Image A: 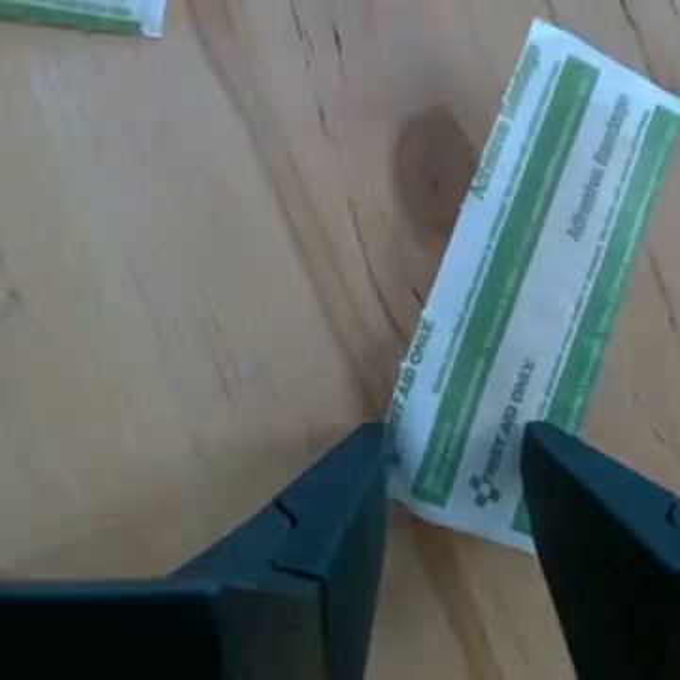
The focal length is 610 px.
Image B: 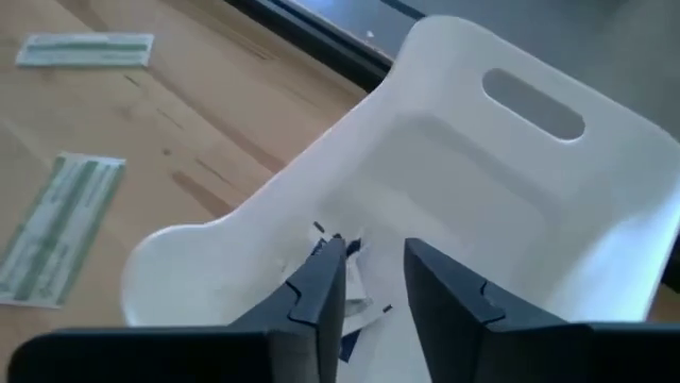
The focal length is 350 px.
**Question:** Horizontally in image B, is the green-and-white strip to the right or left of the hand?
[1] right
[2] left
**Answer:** [2]

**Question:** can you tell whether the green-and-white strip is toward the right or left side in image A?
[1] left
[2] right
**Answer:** [2]

